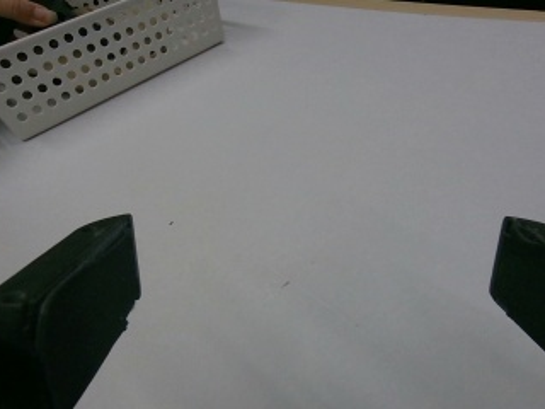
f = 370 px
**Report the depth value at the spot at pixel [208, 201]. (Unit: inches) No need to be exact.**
10 inches

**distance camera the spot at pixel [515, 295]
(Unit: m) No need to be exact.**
0.08 metres

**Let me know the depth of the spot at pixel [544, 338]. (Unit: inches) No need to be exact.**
3 inches

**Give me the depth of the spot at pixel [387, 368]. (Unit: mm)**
154 millimetres

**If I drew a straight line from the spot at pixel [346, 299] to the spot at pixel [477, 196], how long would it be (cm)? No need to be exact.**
10 centimetres

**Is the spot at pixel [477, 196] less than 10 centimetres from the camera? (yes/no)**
no

